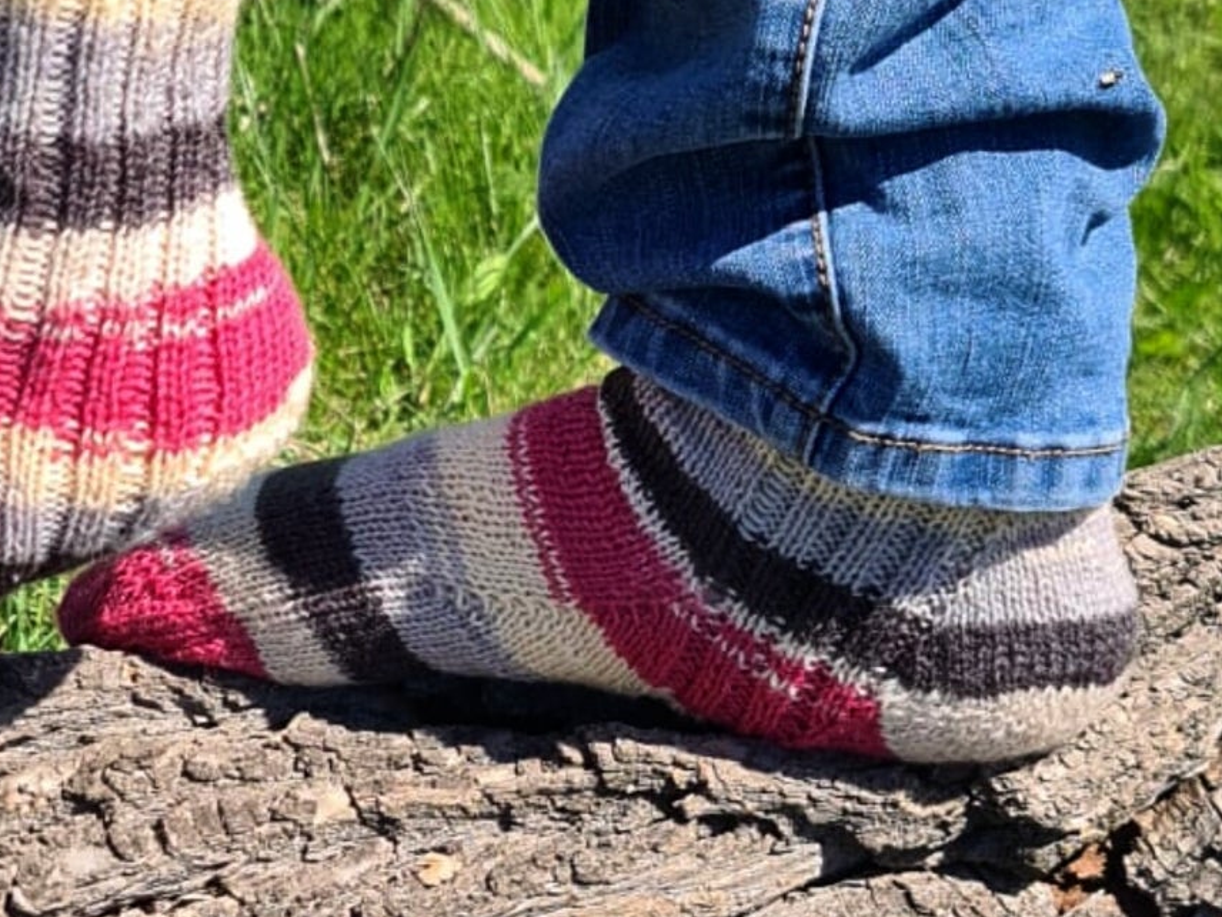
direct distance the knitted striped sock located at x=645, y=586–the spot at x=143, y=839 (millimeters) ... 123
range to the knitted striped sock located at x=645, y=586 (millimeters) ... 866
the spot at x=310, y=600 observed depth (millimeters) ... 900
viewer distance to the spot at x=139, y=52 (millimeters) ... 802
measured distance the spot at x=139, y=52 to the spot at x=167, y=279 (millimeters) ... 55
the spot at x=143, y=839 distance from viewpoint (millimeters) ... 879
camera-to-spot at x=167, y=279 distance (millimeters) ... 832
